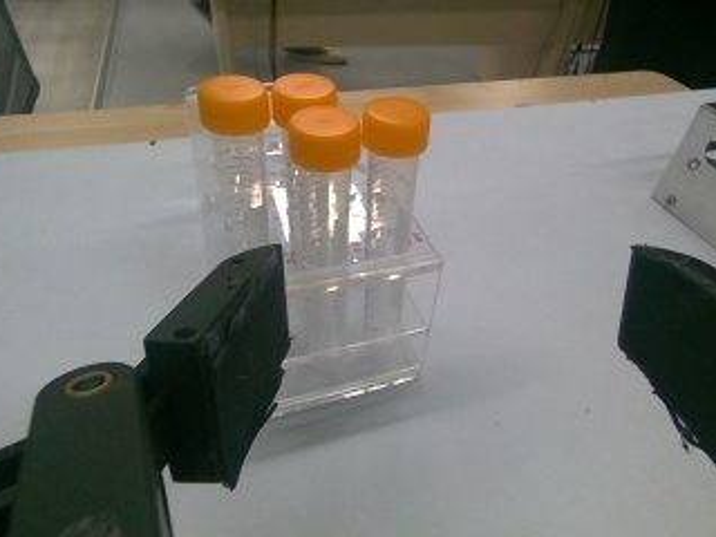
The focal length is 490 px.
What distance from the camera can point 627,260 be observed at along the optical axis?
0.287 metres

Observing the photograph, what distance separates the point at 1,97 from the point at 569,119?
1563mm

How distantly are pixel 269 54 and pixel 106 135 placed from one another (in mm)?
1164

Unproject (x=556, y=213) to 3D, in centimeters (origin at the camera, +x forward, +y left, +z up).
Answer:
(31.9, -13.5, 3.7)

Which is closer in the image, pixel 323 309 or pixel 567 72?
pixel 323 309

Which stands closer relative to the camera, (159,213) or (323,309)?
(323,309)

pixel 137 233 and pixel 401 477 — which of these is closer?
pixel 401 477

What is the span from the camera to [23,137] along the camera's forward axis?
39.4 cm

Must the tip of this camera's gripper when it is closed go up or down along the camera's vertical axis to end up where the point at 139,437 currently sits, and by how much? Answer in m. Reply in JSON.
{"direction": "down", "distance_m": 0.017}

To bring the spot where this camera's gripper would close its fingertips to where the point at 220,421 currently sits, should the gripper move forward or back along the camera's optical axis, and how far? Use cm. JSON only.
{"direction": "back", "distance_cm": 4.1}

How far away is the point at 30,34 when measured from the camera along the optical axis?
2.293 m

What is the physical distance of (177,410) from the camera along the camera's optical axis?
0.069m

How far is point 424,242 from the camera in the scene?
0.594 ft

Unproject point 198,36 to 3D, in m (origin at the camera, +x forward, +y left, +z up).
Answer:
(2.431, 0.769, 1.125)

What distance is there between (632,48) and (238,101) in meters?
1.483

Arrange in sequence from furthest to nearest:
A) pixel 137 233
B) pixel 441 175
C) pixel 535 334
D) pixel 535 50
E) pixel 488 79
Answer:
pixel 488 79, pixel 535 50, pixel 441 175, pixel 137 233, pixel 535 334

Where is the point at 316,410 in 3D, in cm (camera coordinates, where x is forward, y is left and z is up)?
(20.8, 1.7, -6.0)

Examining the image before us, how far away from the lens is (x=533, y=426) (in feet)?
0.668

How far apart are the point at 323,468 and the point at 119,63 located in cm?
237.5

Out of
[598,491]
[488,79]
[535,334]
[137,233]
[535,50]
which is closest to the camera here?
[598,491]

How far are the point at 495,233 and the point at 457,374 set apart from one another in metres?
0.113

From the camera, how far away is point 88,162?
1.105 feet

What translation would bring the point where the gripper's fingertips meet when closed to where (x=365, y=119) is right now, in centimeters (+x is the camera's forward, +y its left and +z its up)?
(3.6, 1.8, 4.7)

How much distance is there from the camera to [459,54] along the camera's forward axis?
2.474m

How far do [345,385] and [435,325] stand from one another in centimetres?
5.8

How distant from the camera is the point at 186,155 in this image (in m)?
0.350

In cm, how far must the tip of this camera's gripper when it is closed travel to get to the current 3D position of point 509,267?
18.1
